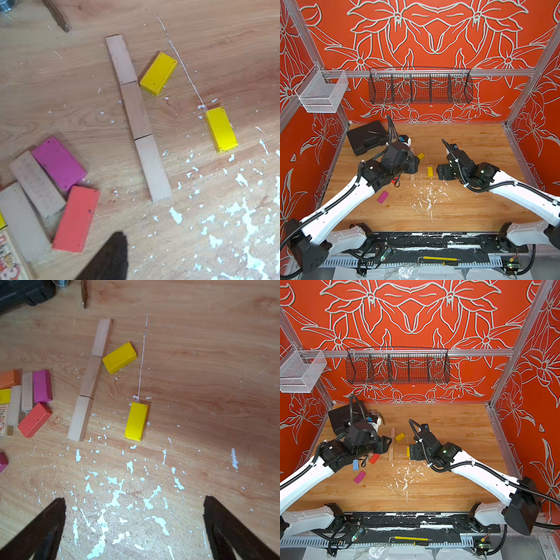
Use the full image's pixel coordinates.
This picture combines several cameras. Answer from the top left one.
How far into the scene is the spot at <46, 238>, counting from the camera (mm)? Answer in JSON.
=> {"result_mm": 334}
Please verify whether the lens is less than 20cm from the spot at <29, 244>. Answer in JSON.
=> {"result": false}
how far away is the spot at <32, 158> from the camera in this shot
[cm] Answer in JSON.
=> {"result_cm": 35.7}
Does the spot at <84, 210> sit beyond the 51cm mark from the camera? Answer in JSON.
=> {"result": false}
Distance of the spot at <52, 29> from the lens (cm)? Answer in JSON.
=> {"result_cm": 41.9}
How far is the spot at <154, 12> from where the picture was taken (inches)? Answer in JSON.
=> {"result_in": 16.8}
